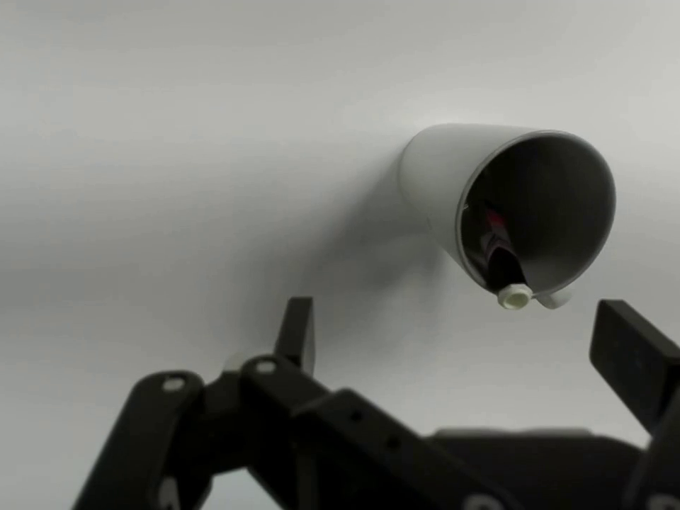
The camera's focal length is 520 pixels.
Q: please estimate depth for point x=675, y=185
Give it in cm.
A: Roughly 40.3 centimeters.
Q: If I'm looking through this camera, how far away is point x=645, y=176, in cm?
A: Roughly 39.7 centimeters.
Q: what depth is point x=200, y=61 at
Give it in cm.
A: Roughly 32.3 centimeters.
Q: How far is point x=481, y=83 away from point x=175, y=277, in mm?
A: Roughly 250 millimeters.
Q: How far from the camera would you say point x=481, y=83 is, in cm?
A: Roughly 35.4 centimeters.
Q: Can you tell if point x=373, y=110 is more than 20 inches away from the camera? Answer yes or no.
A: No.
